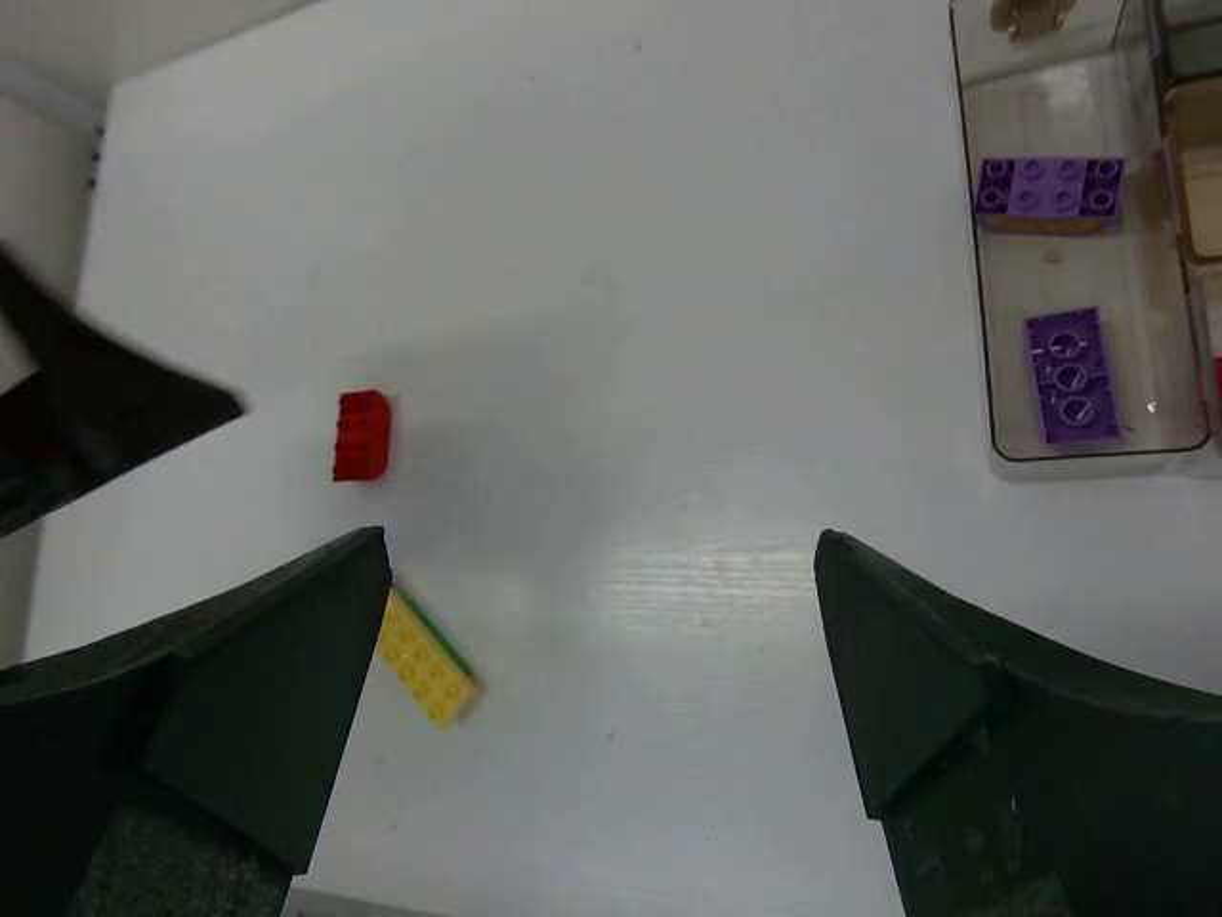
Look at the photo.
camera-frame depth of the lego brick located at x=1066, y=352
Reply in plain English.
The range from the camera to the lego brick located at x=1066, y=352 is 35.2 centimeters.
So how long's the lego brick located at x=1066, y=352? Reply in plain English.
Based on the photo, the length of the lego brick located at x=1066, y=352 is estimated at 6.3 centimeters.
